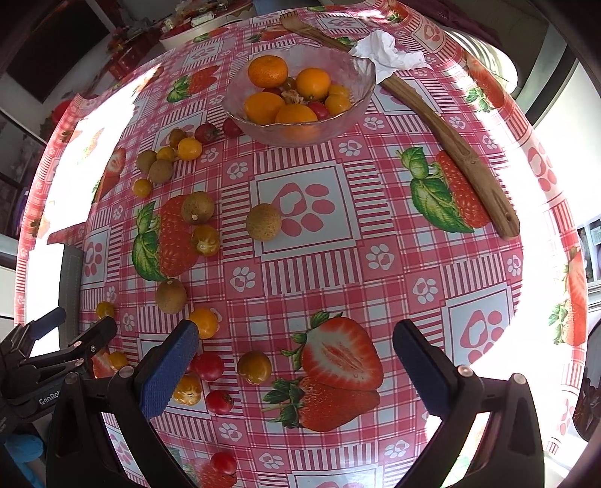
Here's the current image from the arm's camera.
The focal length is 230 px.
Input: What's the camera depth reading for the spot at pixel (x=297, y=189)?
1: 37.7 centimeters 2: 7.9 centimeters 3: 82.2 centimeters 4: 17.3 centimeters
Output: 4
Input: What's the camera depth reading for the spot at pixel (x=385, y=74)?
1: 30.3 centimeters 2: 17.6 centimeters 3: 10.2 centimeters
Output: 2
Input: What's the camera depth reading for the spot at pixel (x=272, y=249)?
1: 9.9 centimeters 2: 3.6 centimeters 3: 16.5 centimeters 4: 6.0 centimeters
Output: 3
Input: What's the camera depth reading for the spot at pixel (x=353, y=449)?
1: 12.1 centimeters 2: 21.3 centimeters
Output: 1
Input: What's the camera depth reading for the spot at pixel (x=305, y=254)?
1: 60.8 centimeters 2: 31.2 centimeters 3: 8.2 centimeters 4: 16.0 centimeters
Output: 4
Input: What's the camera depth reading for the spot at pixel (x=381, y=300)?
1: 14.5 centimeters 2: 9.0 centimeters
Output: 1
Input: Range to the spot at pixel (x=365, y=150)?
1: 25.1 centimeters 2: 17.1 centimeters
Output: 2
